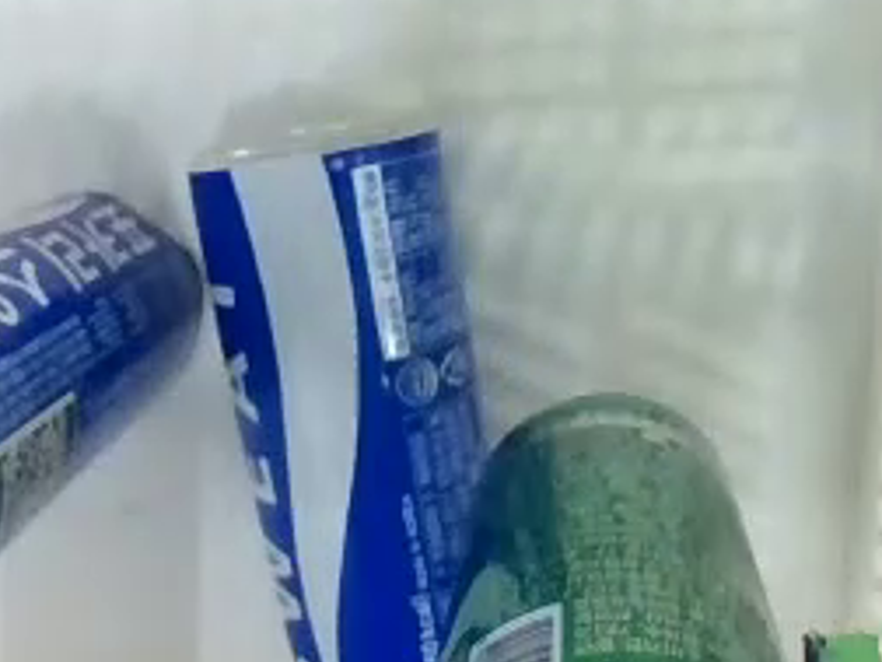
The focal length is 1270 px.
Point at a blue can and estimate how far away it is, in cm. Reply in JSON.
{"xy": [334, 271], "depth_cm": 22.0}
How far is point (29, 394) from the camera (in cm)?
18.9
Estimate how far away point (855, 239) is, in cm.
28.4
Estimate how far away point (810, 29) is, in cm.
27.3
